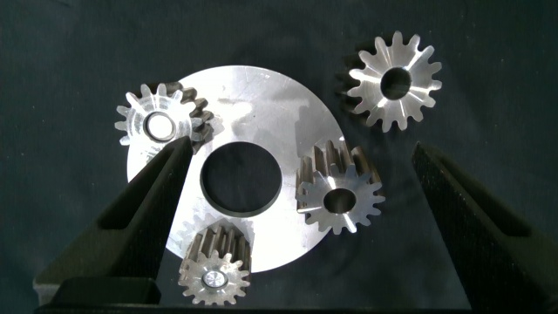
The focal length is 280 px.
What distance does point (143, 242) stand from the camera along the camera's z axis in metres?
0.079

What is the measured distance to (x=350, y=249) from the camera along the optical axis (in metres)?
0.206

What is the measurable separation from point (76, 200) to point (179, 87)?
0.357 feet

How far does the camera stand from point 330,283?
0.701 ft

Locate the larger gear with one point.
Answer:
[394, 80]

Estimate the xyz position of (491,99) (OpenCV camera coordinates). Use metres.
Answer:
(0.137, -0.037, 0.181)

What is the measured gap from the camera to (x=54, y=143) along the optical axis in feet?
0.554

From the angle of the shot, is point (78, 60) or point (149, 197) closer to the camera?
point (149, 197)

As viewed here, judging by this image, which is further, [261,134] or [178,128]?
[261,134]

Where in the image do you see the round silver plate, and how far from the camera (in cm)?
[261, 105], 16.4 cm

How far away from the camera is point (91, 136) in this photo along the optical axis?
169 millimetres

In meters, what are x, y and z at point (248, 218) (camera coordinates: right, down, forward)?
(-0.020, 0.040, 0.184)

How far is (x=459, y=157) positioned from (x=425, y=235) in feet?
0.202

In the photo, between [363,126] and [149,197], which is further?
[363,126]

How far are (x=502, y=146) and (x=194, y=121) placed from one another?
0.201 meters

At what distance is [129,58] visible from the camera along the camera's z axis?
158 millimetres

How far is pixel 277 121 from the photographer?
0.168 metres

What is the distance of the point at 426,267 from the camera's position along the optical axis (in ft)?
0.708

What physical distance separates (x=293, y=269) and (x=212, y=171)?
0.311 ft
